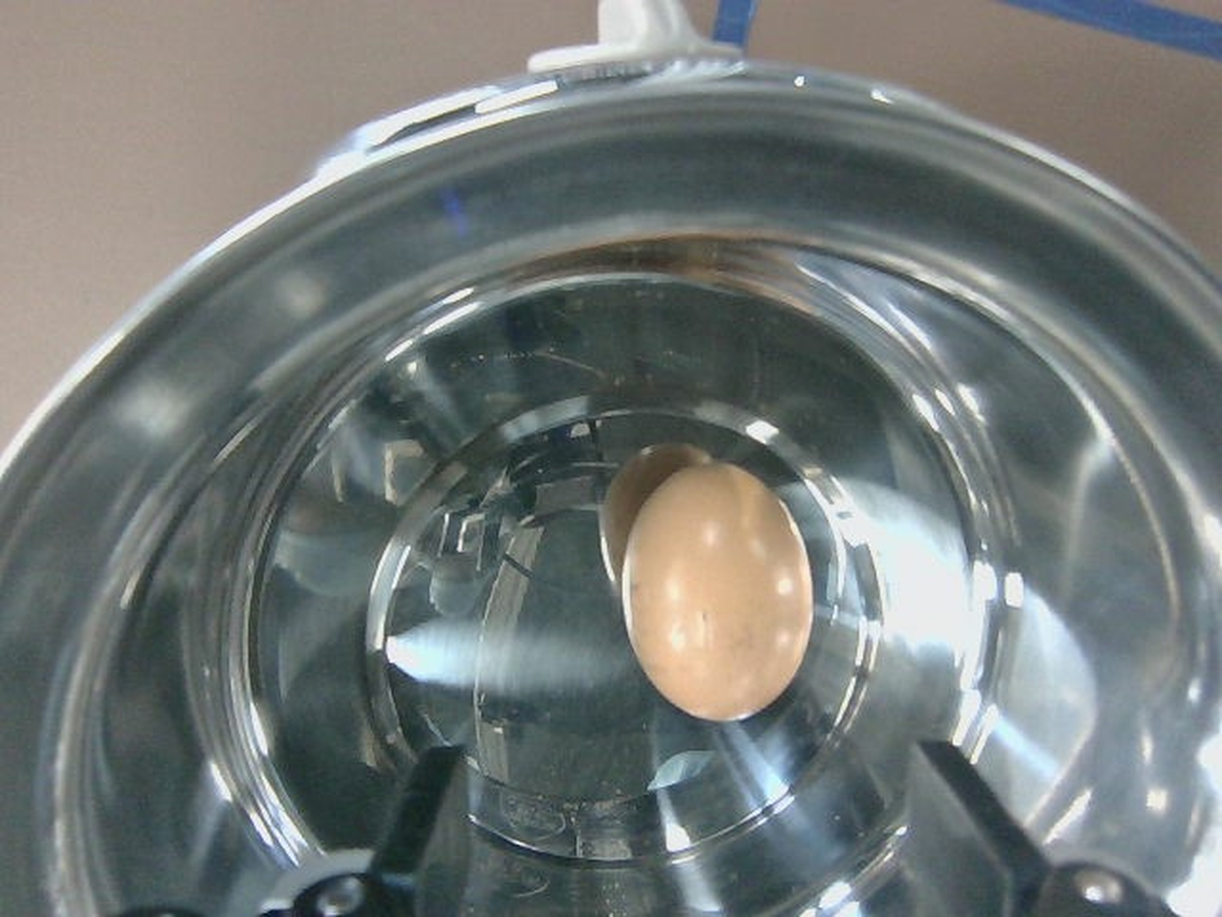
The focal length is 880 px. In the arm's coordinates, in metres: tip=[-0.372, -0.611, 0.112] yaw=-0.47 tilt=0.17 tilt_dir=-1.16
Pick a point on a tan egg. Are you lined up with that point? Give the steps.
Tan egg: pixel (718, 591)
Going straight down, the gripper lands at: (648, 680)
Error right in the image: about 0.016 m
Error up in the image: about 0.021 m
Image right, in the arm's axes = (cos(yaw), sin(yaw)) = (cos(-0.47), sin(-0.47)) = (0.892, -0.453)
Image up, in the arm's axes = (-sin(yaw), cos(yaw)) = (0.453, 0.892)
Move = error right * image right + error up * image up = 0.016 * (0.892, -0.453) + 0.021 * (0.453, 0.892) = (0.024, 0.011) m
New position = tip + move = (-0.372, -0.611) + (0.024, 0.011) = (-0.348, -0.600) m
Distance to move = sqrt(0.024^2 + 0.011^2) = 0.026 m
Lined up (within 0.02 m)? 0.026 >= 0.02, so no
